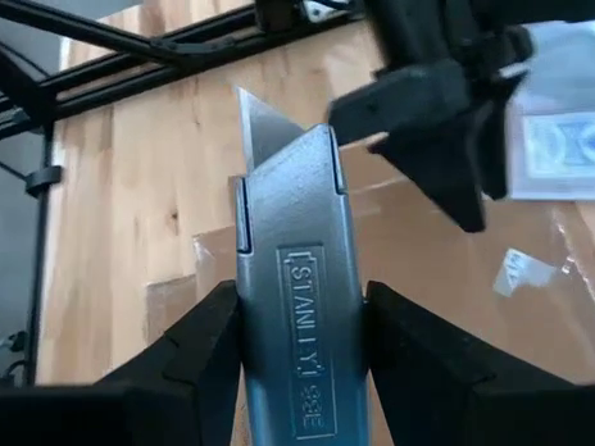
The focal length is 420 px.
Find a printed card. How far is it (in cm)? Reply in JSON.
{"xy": [575, 128], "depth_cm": 39.3}
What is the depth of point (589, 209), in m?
0.379
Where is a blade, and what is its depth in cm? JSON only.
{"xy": [260, 128], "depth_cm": 10.6}
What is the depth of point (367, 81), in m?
0.497
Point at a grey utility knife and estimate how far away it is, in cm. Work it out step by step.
Pixel: (298, 256)
Edge pixels: (240, 301), (360, 291)
Size in pixels = √((360 - 240)² + (301 - 291)²) = 120 px
Physical size ≈ 2.7 cm
Depth = focal length · physical size / size in pixels = 420 · 2.7 / 120 = 9.4 cm
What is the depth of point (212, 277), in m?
0.354
